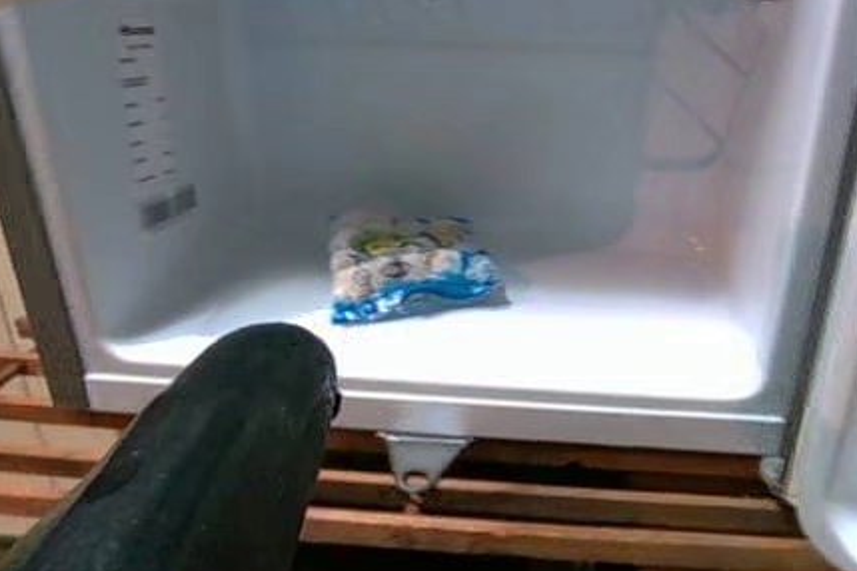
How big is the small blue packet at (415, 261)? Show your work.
Physical span ≈ 10.0 cm
Endpoints: (330, 273), (486, 252)
Span in the image = √((486 − 330)² + (273 − 252)²) = 157 px
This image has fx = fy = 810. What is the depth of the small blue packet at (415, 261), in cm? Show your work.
Distance = focal length × physical span / span in the image = 810 × 10.0 / 157 = 51.6 cm
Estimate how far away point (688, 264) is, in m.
0.554
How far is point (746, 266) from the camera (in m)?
0.451
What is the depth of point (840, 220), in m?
0.357
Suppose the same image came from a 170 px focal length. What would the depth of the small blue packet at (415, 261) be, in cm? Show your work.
Distance = focal length × physical span / span in the image = 170 × 10.0 / 157 = 10.8 cm
